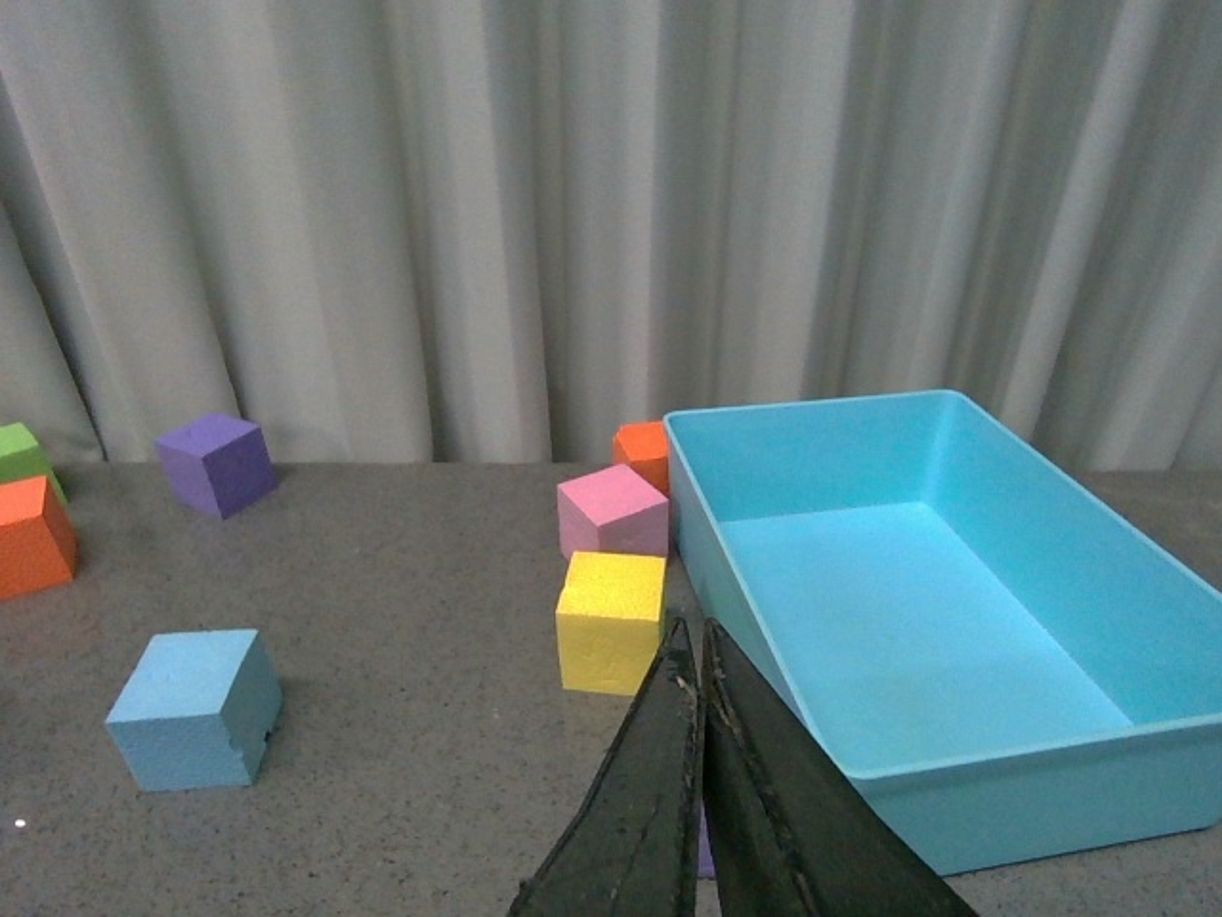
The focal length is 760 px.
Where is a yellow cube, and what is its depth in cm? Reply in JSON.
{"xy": [608, 610], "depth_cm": 41.6}
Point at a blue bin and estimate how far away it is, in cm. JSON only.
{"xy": [999, 658], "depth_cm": 47.0}
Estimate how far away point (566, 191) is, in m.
0.623
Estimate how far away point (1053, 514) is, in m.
0.479
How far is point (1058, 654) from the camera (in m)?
0.470
